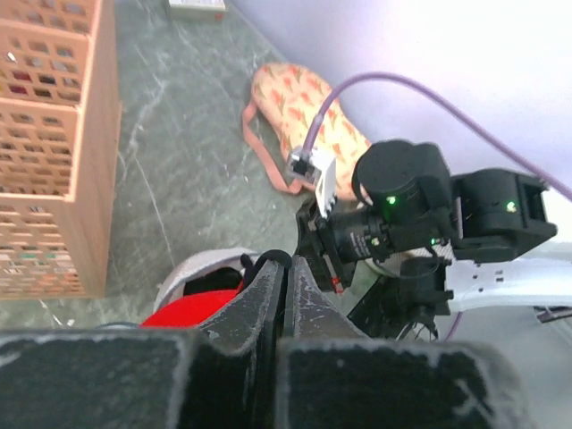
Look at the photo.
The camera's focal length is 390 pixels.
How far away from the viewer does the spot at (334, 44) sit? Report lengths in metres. 0.772 m.
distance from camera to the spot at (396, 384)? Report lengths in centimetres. 3.1 cm.
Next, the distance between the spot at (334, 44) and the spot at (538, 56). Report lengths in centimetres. 37.4 cm.
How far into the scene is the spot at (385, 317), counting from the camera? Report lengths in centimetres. 61.4 cm.
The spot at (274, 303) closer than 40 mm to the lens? No.
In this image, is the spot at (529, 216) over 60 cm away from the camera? No.
